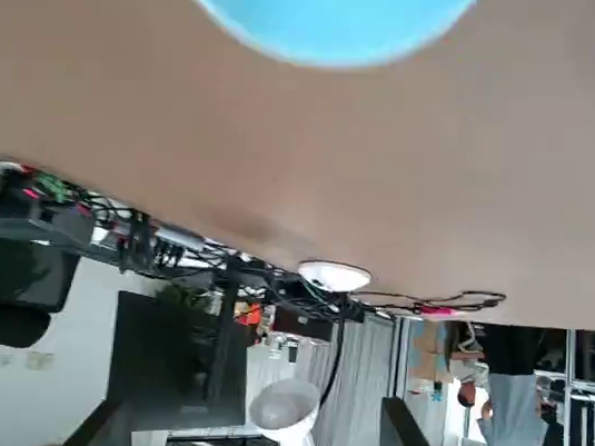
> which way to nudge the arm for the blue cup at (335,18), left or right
Right
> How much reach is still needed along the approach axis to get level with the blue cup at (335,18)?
88 mm
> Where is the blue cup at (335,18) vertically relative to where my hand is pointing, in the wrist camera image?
Up 168 mm
